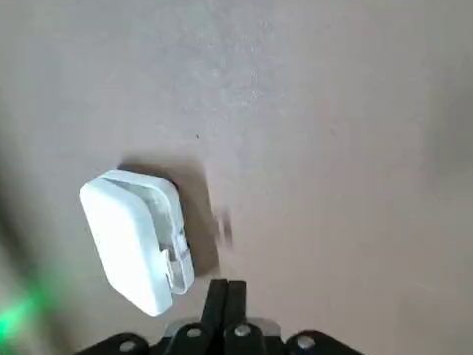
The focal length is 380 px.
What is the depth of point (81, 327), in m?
0.504
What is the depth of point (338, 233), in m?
0.251
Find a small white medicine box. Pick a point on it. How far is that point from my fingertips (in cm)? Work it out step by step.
Where the fingertips would meet: at (230, 298), depth: about 15.6 cm
Small white medicine box: at (137, 241), depth: about 27.3 cm
Ahead = object depth - fingertip depth = 27.3 - 15.6 = 11.7 cm
Right of the fingertips: about -7.3 cm
Down from the fingertips: about 0.1 cm
Straight-line distance = sqrt(ahead^2 + right^2 + down^2) = sqrt(11.7^2 + (-7.3)^2 + 0.1^2) = 13.8 cm
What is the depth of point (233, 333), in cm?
10.8
